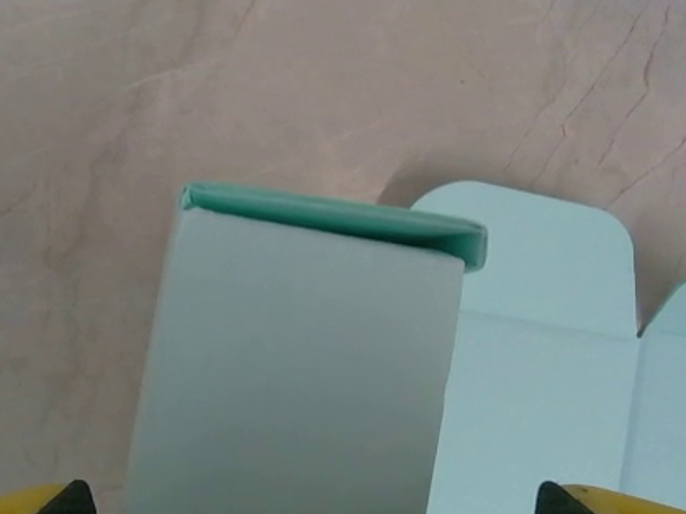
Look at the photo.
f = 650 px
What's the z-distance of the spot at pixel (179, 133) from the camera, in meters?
0.178 meters.
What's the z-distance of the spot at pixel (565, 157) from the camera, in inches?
8.2 inches.
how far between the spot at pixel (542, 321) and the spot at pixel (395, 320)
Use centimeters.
13.1 centimeters.
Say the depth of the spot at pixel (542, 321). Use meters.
0.202 meters.
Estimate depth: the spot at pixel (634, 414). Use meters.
0.209 meters.
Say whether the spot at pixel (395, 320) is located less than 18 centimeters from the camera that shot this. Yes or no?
Yes.
